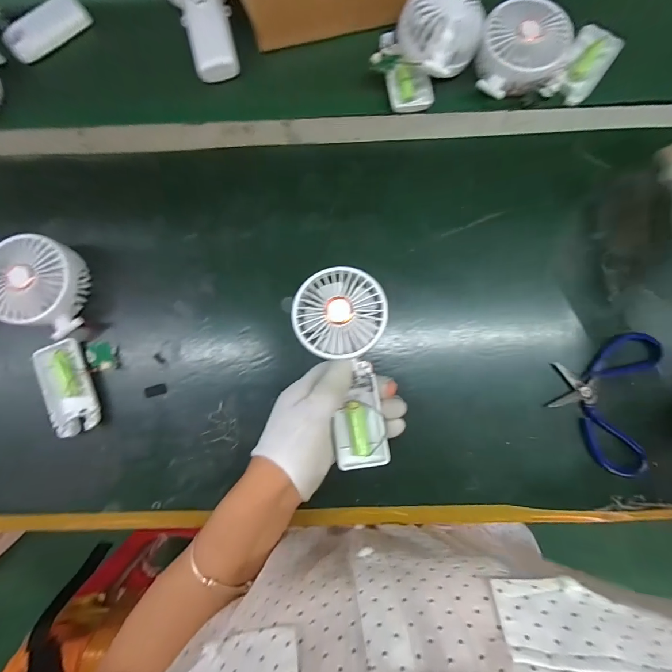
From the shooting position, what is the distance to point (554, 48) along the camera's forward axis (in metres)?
0.350

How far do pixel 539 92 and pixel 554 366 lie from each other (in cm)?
29.6

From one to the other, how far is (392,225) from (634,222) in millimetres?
252

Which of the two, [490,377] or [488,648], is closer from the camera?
[488,648]

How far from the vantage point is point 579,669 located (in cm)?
16.9

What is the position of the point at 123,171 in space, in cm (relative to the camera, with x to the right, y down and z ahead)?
(-22.4, -17.4, 35.7)

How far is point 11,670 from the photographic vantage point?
463mm

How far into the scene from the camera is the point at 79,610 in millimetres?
536

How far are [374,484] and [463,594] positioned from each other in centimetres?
14.3

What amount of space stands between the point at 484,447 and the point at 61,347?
0.443m

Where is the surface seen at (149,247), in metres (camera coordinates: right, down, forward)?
(-0.203, -0.097, 0.368)

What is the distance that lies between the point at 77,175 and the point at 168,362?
22.6cm

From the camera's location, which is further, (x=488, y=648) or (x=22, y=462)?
(x=22, y=462)

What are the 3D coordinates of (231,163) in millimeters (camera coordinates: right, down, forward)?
(-112, -184, 361)

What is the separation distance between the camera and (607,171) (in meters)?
0.355

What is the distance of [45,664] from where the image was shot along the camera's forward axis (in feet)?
1.435

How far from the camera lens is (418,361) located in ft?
1.165

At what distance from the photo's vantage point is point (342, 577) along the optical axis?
23.5 centimetres

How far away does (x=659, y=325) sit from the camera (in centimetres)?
34.2

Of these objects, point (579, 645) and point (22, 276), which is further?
point (22, 276)

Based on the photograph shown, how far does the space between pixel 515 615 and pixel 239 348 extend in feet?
1.008
